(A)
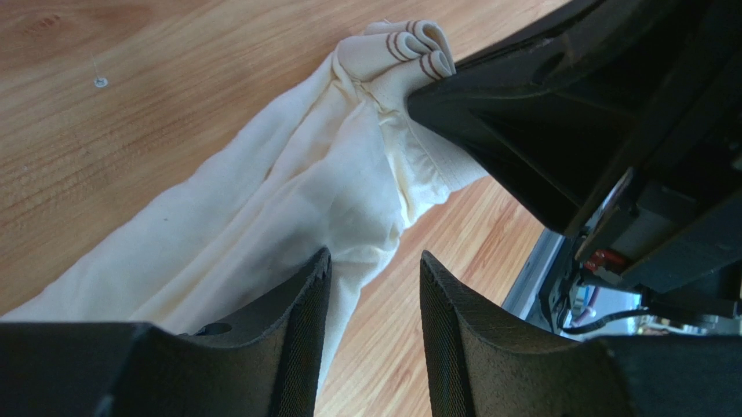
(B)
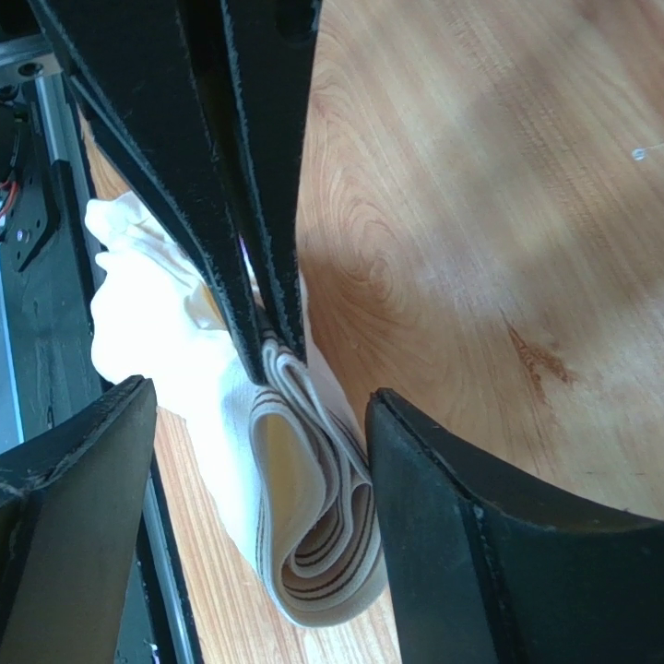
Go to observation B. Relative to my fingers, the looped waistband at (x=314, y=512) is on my right.
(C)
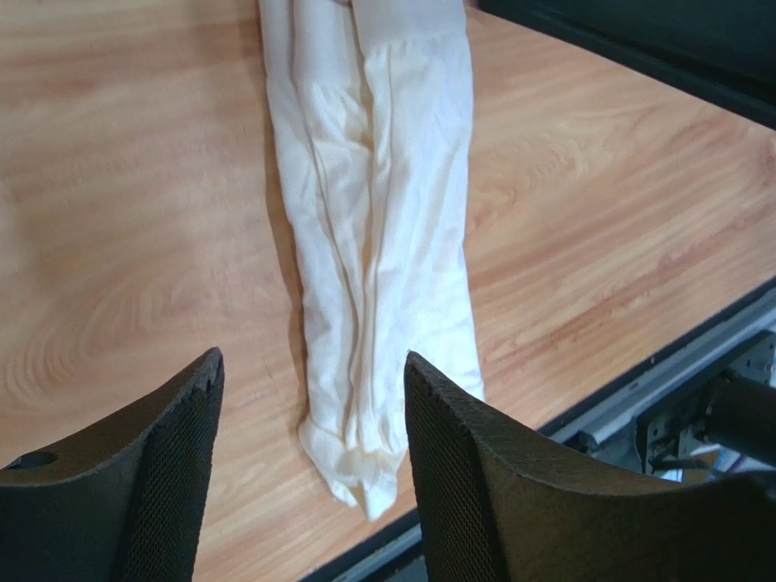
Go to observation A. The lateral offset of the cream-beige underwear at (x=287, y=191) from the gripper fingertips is three centimetres left.
